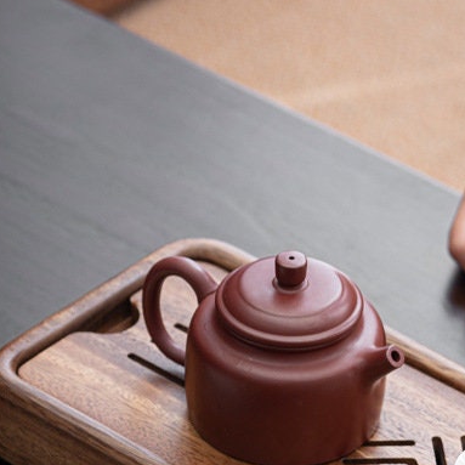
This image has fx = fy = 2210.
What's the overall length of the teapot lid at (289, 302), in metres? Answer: Around 0.066 metres, longest side.
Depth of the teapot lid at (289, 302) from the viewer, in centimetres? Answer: I'd estimate 98.9 centimetres.
